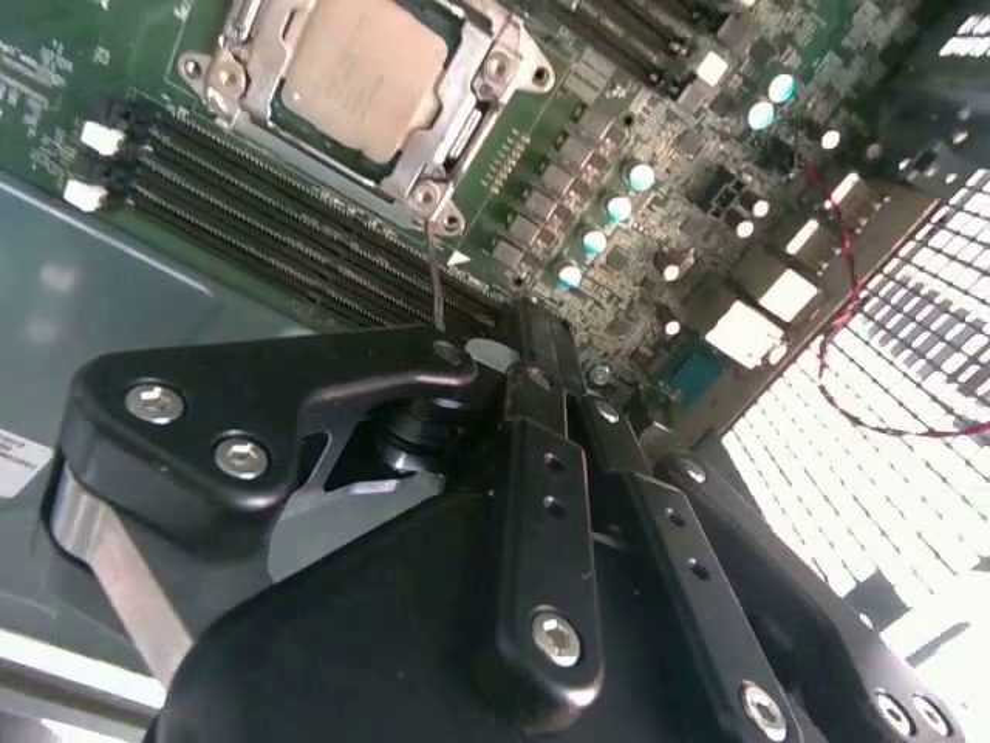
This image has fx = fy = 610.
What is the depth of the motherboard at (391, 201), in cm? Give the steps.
Actual size ~ 24.8 cm
Endpoints: (68, 201), (806, 201)
Size in pixels = 806 - 68 = 738 px
Distance from the camera = focal length * actual size / size in pixels = 610 * 24.8 / 738 = 20.5 cm
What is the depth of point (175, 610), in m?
0.062
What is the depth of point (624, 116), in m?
0.205
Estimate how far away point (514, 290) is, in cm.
23.4
